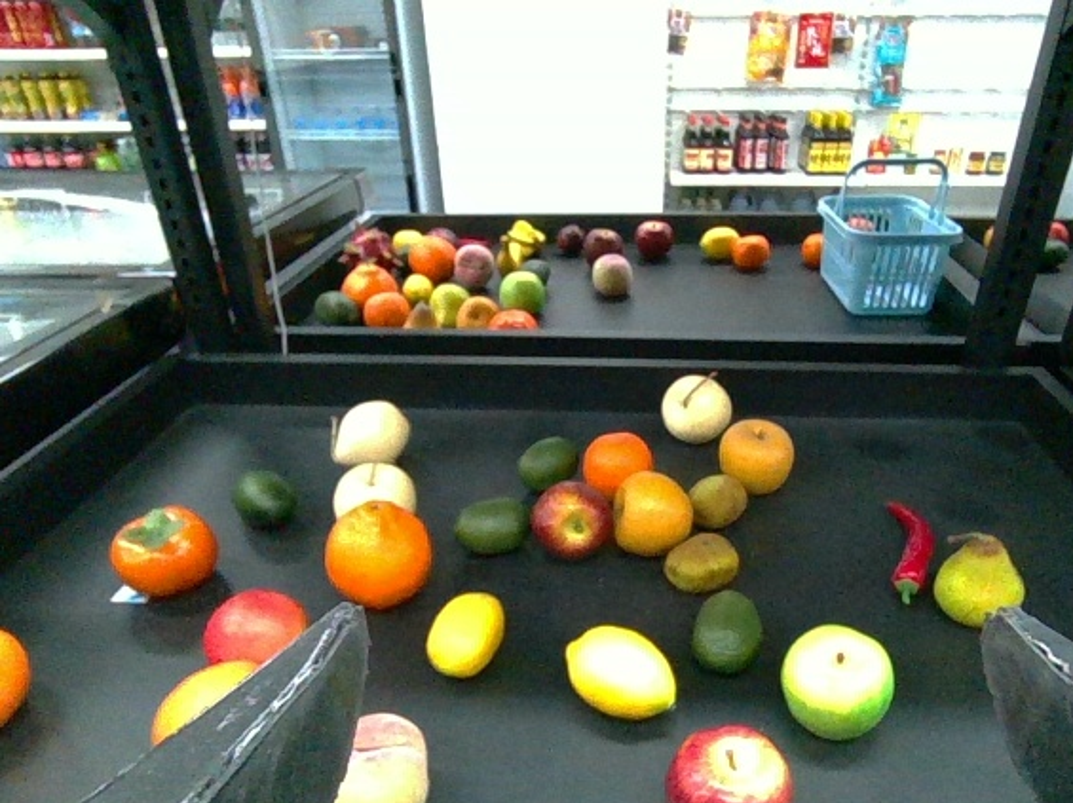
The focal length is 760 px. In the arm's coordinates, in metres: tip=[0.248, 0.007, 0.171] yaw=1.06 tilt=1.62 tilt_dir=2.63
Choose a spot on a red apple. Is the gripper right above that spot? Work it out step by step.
Red apple: pixel (728, 777)
Going straight down, the gripper lands: below the image
Offset right in the image ≈ 0.059 m
Offset up in the image ≈ 0.266 m
Image right, in the arm's axes = (cos(yaw), sin(yaw)) = (cos(1.06), sin(1.06)) = (0.489, 0.872)
Image up, in the arm's axes = (-sin(yaw), cos(yaw)) = (-0.872, 0.489)
Move = offset right * image right + offset up * image up = 0.059 * (0.489, 0.872) + 0.266 * (-0.872, 0.489) = (-0.203, 0.182) m
Target = tip + move = (0.248, 0.007) + (-0.203, 0.182) = (0.045, 0.189) m
Distance to move = sqrt((-0.203)^2 + 0.182^2) = 0.273 m
Lined up (within 0.02 m)? 0.273 >= 0.02, so no
